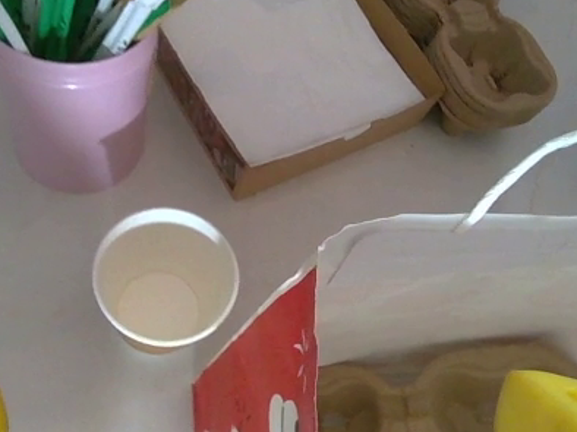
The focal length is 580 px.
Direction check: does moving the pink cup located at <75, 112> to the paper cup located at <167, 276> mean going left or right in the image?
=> right
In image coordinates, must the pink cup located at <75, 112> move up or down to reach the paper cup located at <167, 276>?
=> down
